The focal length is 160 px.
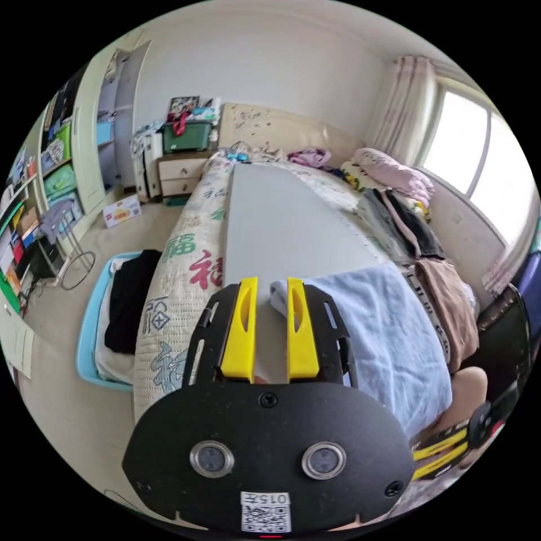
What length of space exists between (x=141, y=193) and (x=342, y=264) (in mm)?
2078

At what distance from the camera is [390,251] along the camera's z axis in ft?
1.809

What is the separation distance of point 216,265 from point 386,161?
68.52 inches

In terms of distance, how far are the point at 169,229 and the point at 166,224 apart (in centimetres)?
10.9

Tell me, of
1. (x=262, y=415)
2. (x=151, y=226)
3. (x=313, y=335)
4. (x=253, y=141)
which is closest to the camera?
(x=262, y=415)

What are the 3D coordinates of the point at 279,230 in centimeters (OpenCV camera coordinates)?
(2.0, -13.4, 45.6)

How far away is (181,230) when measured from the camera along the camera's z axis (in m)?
0.425

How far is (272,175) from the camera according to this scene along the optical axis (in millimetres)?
945

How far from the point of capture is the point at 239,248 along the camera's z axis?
369 millimetres

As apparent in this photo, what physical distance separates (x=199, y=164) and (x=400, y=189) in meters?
1.819

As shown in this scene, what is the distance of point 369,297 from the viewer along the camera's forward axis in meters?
0.255

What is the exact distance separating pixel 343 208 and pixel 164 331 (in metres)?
0.921

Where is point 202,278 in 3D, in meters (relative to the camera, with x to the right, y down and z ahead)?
(-0.146, 0.007, 0.311)

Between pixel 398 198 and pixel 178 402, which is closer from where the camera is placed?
pixel 178 402

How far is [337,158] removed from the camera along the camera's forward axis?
1793 millimetres

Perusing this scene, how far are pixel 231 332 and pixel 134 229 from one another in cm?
171.1

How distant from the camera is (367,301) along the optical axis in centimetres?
25.3

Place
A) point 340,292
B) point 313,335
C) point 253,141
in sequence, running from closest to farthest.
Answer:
point 313,335 → point 340,292 → point 253,141

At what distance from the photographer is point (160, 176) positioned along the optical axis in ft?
3.814

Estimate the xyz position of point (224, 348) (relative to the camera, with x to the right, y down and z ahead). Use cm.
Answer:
(-2.4, 3.5, 7.0)

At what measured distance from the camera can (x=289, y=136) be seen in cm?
153.0

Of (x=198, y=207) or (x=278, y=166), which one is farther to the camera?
(x=278, y=166)

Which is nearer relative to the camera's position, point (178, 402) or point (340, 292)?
point (178, 402)
